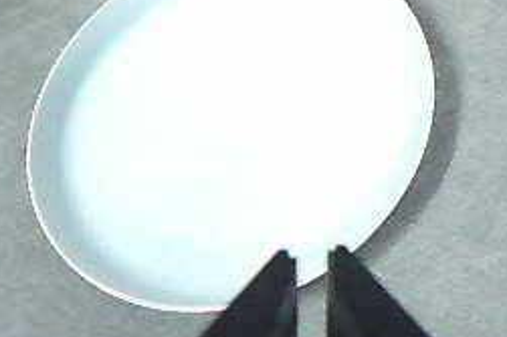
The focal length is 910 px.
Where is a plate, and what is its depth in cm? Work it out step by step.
Pixel: (235, 116)
Edge pixels: (29, 184), (431, 62)
Size in the image = sqrt((431 - 29)^2 + (184 - 62)^2) = 420 px
Physical size: about 18.3 cm
Distance from the camera = focal length * physical size / size in the image = 910 * 18.3 / 420 = 39.6 cm
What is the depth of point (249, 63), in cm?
42.5
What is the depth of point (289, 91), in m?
0.41
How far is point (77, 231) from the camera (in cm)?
39.0
